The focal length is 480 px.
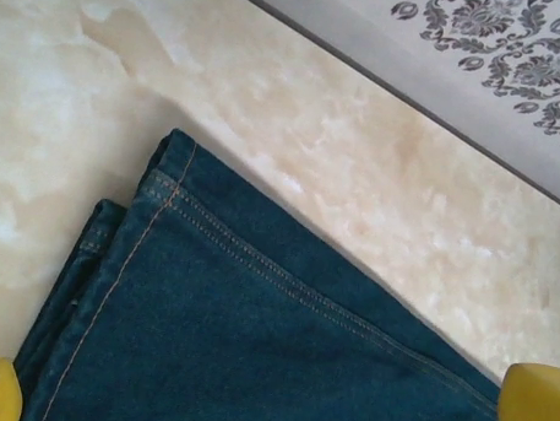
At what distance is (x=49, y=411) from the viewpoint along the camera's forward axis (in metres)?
0.19

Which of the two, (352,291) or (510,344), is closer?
(352,291)

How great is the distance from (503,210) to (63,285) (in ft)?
1.04

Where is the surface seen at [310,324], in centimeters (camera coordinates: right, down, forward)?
(1.6, 6.2, 26.3)

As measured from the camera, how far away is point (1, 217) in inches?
7.62

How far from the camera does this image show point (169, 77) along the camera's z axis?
0.24 metres

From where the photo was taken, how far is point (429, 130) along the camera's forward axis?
336 mm

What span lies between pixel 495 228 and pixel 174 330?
26.1 cm

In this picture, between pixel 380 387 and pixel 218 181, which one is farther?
pixel 380 387

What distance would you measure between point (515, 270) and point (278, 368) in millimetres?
226

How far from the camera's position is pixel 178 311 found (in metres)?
0.22

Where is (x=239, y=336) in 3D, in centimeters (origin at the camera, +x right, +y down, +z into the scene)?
(-2.0, 6.3, 24.0)

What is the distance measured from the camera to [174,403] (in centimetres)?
21.9

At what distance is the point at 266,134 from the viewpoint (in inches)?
10.48

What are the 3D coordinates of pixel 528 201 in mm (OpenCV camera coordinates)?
(199, -7, 395)

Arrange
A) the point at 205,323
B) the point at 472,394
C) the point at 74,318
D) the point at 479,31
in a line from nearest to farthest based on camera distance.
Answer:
1. the point at 74,318
2. the point at 205,323
3. the point at 479,31
4. the point at 472,394

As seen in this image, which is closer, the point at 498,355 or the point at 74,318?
the point at 74,318

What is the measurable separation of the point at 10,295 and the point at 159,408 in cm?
8.2

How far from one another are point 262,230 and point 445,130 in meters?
0.17

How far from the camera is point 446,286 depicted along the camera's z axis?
336 millimetres

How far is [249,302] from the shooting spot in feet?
0.80

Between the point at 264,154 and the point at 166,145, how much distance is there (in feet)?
0.21

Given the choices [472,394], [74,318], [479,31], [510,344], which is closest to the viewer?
[74,318]
